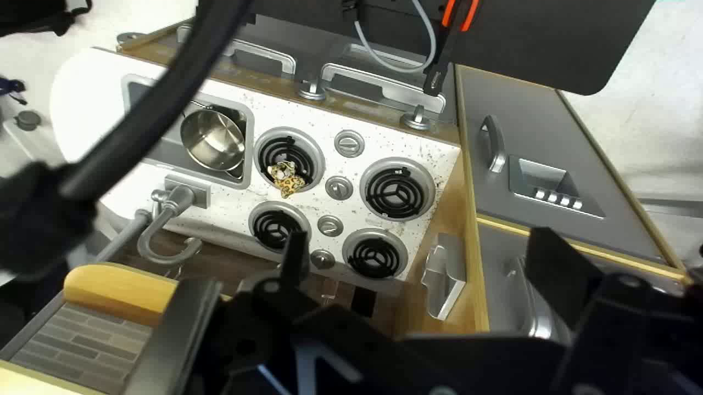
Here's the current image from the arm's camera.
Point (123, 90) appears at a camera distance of 69.0 cm.
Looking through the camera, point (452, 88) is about 81.9 cm away.
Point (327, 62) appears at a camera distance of 74.7 cm.
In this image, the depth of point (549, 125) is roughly 76.5 cm.
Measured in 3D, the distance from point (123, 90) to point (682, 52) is 124.4 cm.
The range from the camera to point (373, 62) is 77.5 cm.
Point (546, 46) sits 41.2 cm from the camera.
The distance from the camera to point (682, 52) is 98.5 cm.
